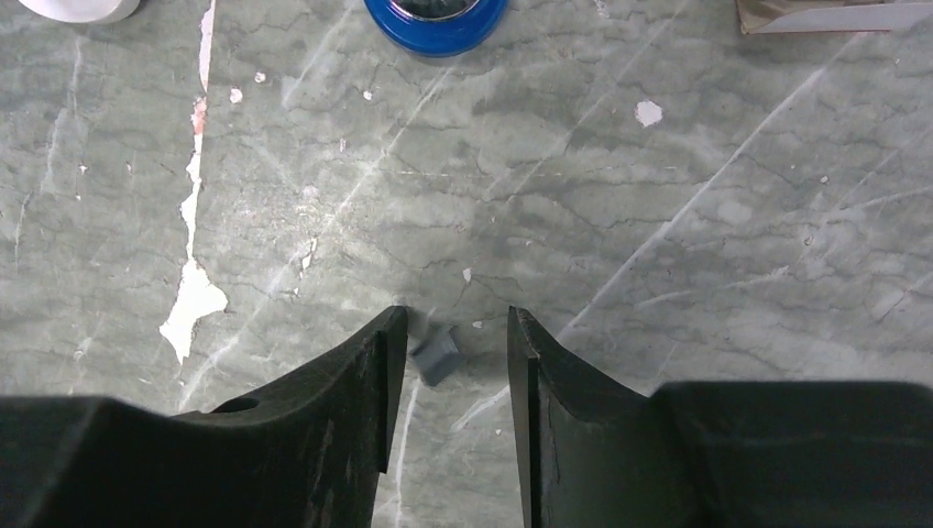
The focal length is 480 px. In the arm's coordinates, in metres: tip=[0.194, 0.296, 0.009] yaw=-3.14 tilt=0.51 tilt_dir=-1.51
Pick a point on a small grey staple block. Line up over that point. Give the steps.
Small grey staple block: at (436, 356)
Where the gripper would land: (457, 315)
Gap right in the image ~ -0.007 m
Gap up in the image ~ -0.015 m
Image right, in the arm's axes = (cos(yaw), sin(yaw)) = (cos(-3.14), sin(-3.14)) = (-1.000, -0.002)
Image up, in the arm's axes = (-sin(yaw), cos(yaw)) = (0.002, -1.000)
Move = gap right * image right + gap up * image up = -0.007 * (-1.000, -0.002) + (-0.015) * (0.002, -1.000) = (0.007, 0.015) m
Target = tip + move = (0.194, 0.296) + (0.007, 0.015) = (0.201, 0.311) m
Distance to move = sqrt(0.007**2 + 0.015**2) = 0.017 m
Lined up before moving (within 0.02 m)? 0.017 < 0.02, so yes
